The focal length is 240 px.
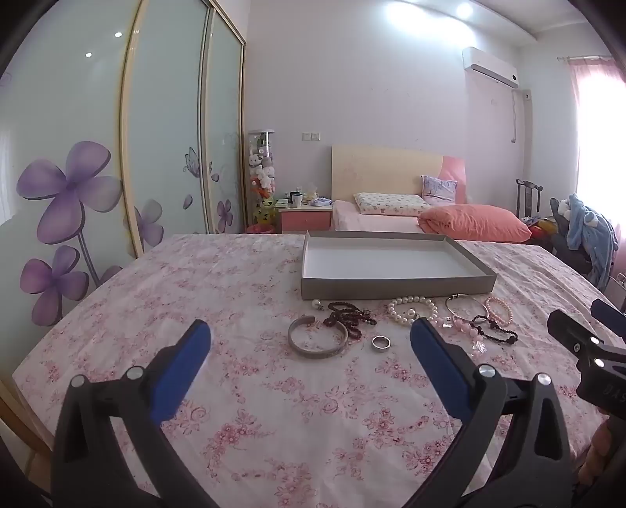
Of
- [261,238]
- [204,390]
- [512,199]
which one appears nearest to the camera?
[204,390]

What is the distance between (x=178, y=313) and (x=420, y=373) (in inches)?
12.13

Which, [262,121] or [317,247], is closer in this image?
[317,247]

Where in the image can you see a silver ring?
[380,343]

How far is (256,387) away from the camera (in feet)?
0.640

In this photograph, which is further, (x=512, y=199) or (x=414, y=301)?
(x=512, y=199)

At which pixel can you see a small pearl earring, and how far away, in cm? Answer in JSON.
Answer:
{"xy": [317, 304], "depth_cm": 31.3}

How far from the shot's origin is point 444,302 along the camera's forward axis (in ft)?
1.035

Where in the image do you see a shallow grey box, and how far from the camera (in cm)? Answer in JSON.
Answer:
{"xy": [395, 282], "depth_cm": 31.5}

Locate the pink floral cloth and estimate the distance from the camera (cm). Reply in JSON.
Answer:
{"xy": [254, 391], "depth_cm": 19.1}

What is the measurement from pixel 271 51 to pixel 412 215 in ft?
7.104

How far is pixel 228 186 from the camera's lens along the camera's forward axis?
190.8 cm

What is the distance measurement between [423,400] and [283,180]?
2.356 meters

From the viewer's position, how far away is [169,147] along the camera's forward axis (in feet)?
3.382

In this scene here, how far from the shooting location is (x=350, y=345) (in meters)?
0.250

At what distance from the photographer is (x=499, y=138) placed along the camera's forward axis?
200.1 centimetres

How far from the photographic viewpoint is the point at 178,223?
3.972 feet

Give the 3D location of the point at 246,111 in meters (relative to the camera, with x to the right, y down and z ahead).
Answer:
(-0.663, -1.441, 2.045)

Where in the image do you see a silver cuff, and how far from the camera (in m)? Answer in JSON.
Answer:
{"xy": [316, 341], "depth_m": 0.256}

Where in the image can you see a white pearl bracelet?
[412,312]

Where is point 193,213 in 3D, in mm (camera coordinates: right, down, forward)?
(-757, -268, 1386)

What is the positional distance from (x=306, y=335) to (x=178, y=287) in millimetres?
234

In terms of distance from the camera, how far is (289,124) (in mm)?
2107
